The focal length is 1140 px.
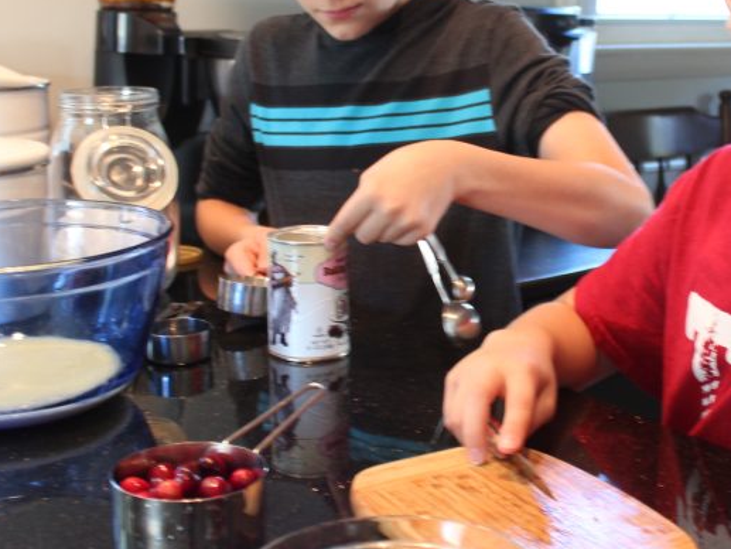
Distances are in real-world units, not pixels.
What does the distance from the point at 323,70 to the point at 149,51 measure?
0.39m

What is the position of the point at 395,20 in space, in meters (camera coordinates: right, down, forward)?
(0.04, -0.31, 1.38)

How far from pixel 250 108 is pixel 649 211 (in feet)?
1.84

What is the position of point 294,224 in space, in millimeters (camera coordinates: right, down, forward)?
(-89, -65, 1482)

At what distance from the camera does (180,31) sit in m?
1.72

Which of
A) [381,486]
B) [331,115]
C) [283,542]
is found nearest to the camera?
[283,542]

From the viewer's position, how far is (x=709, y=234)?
944 mm

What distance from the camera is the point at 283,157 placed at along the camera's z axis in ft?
4.80

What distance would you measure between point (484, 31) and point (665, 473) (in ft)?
2.39

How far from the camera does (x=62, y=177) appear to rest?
1257 millimetres

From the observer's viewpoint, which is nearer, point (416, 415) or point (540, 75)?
point (416, 415)

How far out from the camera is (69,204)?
1113mm

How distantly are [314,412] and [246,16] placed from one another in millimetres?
1350

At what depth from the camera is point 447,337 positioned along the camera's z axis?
1.07 metres

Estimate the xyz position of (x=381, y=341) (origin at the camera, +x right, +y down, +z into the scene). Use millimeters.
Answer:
(15, 63, 1084)

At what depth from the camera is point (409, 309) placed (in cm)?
130

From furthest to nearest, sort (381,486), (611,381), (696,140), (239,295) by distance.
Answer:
(696,140)
(611,381)
(239,295)
(381,486)

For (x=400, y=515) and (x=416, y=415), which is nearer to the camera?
(x=400, y=515)

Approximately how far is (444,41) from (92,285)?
0.62 meters

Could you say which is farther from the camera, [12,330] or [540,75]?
[540,75]

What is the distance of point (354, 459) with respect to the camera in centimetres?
80

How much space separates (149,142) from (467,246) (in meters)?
0.39

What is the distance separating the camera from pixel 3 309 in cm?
89
